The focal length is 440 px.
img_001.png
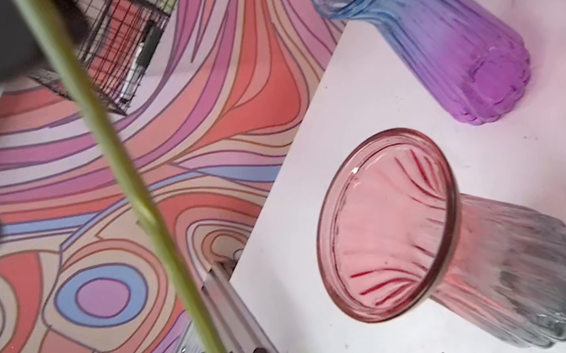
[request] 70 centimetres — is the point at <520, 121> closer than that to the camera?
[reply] Yes.
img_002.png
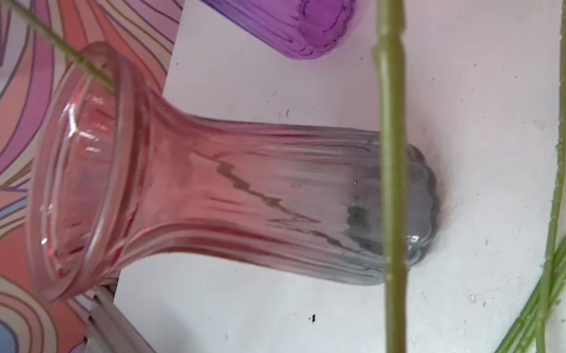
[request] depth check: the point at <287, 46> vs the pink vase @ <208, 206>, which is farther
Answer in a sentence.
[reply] Checking the point at <287, 46> against the pink vase @ <208, 206>, the farther from the camera turns out to be the point at <287, 46>.
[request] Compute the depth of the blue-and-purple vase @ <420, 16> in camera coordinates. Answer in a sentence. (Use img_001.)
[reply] The blue-and-purple vase @ <420, 16> is at a depth of 34.3 centimetres.
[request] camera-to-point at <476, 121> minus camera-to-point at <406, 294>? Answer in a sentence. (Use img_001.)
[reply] Relative to the camera, the point at <476, 121> is deeper than the point at <406, 294> by 22.1 centimetres.
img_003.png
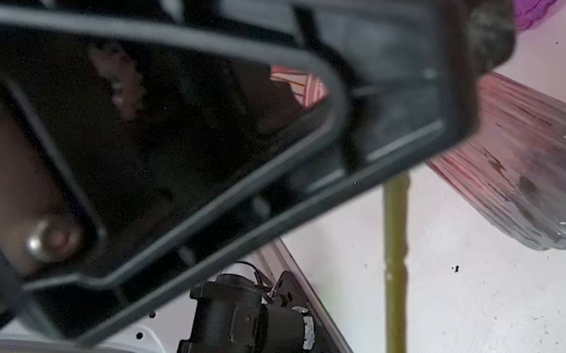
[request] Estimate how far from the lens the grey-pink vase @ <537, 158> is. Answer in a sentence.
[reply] The camera's distance to the grey-pink vase @ <537, 158> comes out to 23.9 centimetres.
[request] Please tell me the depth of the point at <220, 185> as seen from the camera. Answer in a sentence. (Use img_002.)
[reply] The picture puts the point at <220, 185> at a depth of 21.4 centimetres.
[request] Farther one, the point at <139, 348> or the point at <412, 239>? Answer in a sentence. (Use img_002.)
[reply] As for the point at <139, 348> and the point at <412, 239>, the farther away is the point at <139, 348>.
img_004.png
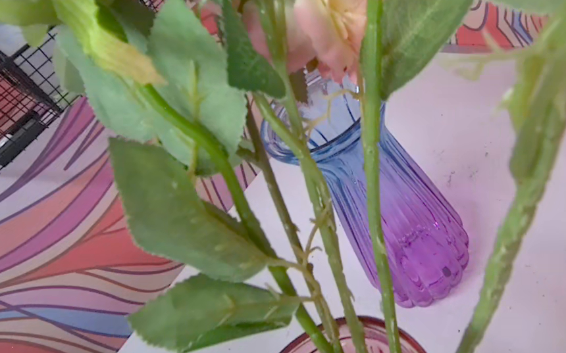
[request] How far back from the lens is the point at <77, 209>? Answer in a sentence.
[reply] Measured from the camera, the point at <77, 209> is 64.2 centimetres away.
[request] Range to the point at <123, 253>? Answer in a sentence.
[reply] The point at <123, 253> has a depth from the camera of 68.6 centimetres.
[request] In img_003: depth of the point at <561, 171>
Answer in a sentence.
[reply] Measured from the camera, the point at <561, 171> is 24.4 centimetres away.
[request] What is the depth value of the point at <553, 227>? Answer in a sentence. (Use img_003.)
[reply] The distance between the lens and the point at <553, 227> is 26.5 centimetres.
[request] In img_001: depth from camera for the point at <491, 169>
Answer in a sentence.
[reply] Seen from the camera, the point at <491, 169> lies at a depth of 41.8 centimetres.
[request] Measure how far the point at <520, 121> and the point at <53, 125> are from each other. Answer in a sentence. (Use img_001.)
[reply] A straight line from the point at <520, 121> to the point at <53, 125> would be 58.4 centimetres long.
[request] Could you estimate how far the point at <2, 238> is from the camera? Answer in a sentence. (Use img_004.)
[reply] The z-distance from the camera to the point at <2, 238> is 60.5 centimetres.
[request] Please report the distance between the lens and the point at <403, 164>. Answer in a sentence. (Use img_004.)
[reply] Measured from the camera, the point at <403, 164> is 34.2 centimetres away.
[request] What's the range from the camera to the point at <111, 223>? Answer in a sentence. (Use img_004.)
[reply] The camera is separated from the point at <111, 223> by 66.9 centimetres.
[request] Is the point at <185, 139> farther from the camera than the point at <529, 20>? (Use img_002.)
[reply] No.
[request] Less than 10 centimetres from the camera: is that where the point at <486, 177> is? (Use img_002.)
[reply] No.
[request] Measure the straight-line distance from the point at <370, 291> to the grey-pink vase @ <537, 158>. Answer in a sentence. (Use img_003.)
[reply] The grey-pink vase @ <537, 158> lies at a distance from the point at <370, 291> of about 27.6 centimetres.
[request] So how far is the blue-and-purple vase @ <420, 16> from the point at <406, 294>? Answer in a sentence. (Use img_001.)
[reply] The distance separating the blue-and-purple vase @ <420, 16> and the point at <406, 294> is roughly 22.8 centimetres.
